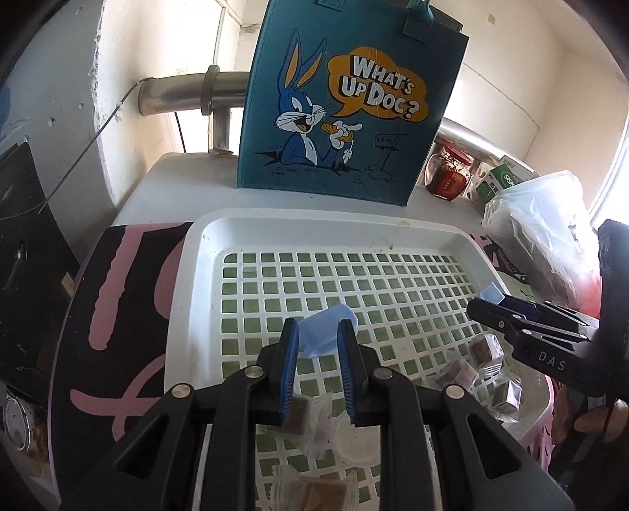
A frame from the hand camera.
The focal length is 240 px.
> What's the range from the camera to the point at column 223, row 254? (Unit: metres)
That's 0.193m.
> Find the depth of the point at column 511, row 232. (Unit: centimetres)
Its depth is about 31.1cm.
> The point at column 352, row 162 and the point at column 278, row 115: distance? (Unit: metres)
About 0.119m, straight-line.
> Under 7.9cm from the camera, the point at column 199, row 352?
nope
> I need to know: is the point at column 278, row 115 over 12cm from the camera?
yep
